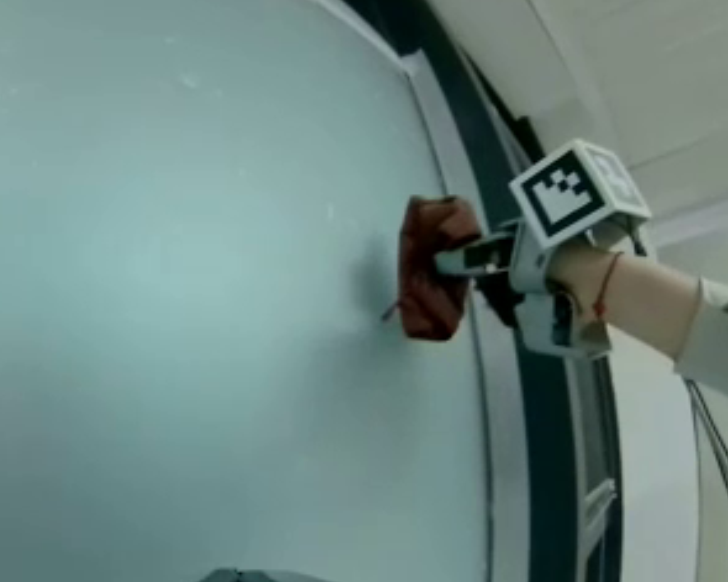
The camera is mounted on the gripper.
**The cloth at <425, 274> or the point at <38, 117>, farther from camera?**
cloth at <425, 274>

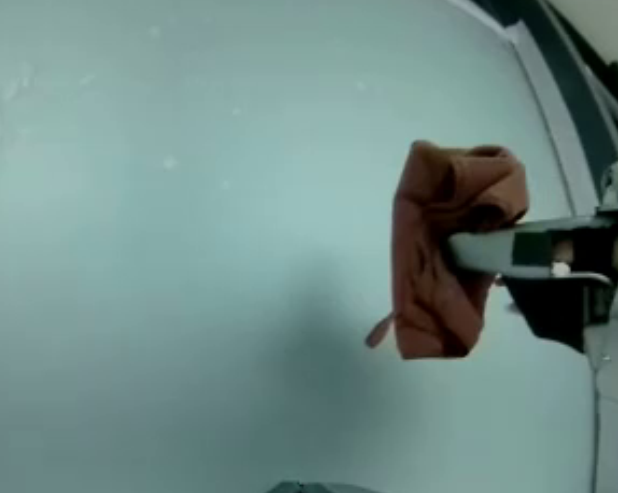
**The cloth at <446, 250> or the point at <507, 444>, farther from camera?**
point at <507, 444>

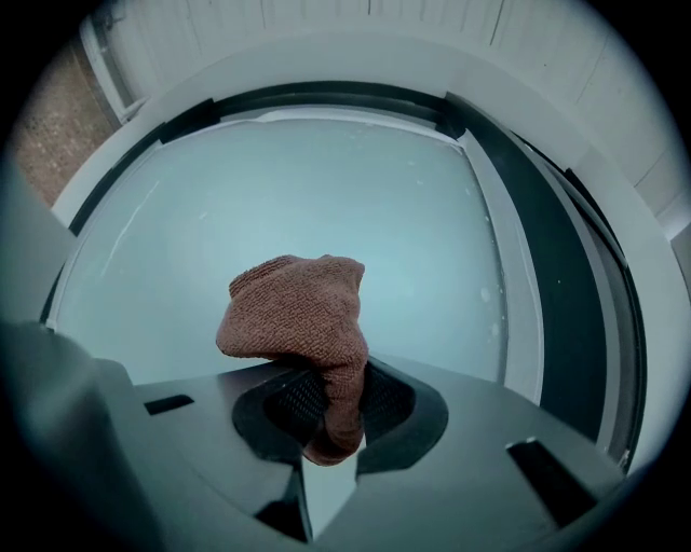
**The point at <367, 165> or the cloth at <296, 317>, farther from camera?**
point at <367, 165>

